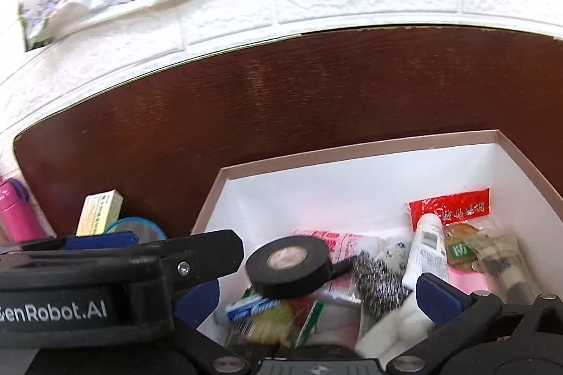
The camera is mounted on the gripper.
Operator: More than 3.6 centimetres wide: is that true of the black tape roll at <289, 268>? Yes or no?
Robot: Yes
Operator: Is the box at <355, 188> farther from the camera than the black tape roll at <289, 268>, or is it the other way around?
Robot: The box
